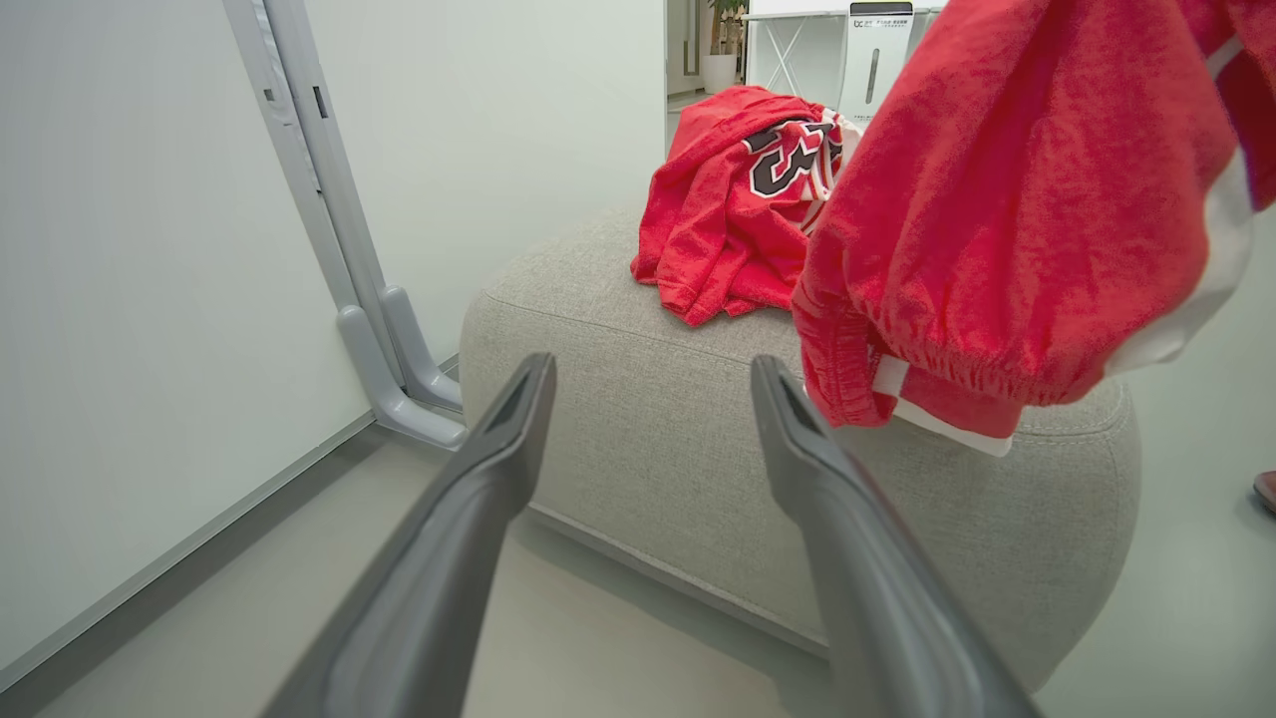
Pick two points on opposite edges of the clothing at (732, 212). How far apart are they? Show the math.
Real size ≈ 18.3 cm
Endpoints: (688, 323), (780, 96)
Size in pixels = √((780 − 688)² + (323 − 96)²) = 245 px
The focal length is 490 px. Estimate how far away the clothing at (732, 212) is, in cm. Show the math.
Depth = focal length × real size / size in pixels = 490 × 18.3 / 245 = 36.6 cm
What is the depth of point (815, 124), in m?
0.34
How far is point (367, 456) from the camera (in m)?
0.72
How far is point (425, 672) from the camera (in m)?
0.05
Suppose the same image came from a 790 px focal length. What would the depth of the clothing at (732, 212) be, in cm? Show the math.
Depth = focal length × real size / size in pixels = 790 × 18.3 / 245 = 59.0 cm
